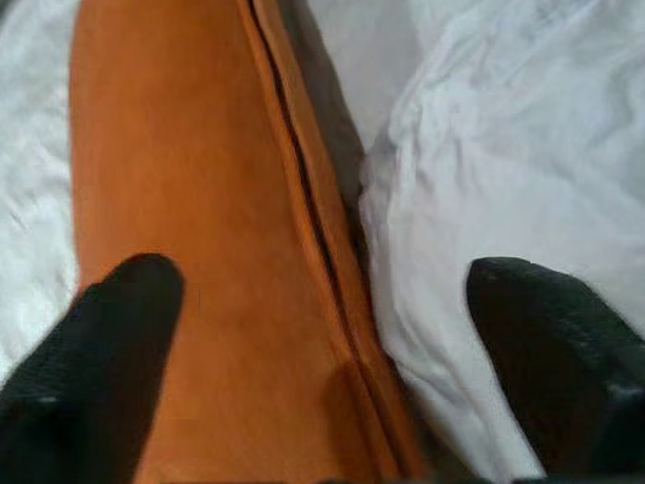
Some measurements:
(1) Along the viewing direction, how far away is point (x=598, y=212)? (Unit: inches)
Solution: It's about 5.8 inches away.
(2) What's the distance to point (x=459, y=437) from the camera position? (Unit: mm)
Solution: It's roughly 176 millimetres from the lens.
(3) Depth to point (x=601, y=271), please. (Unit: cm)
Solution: That's 14.4 centimetres.
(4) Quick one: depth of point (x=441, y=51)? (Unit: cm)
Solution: The camera is 21.0 centimetres from point (x=441, y=51).
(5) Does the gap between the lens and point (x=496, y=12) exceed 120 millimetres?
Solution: Yes
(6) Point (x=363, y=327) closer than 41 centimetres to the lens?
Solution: Yes
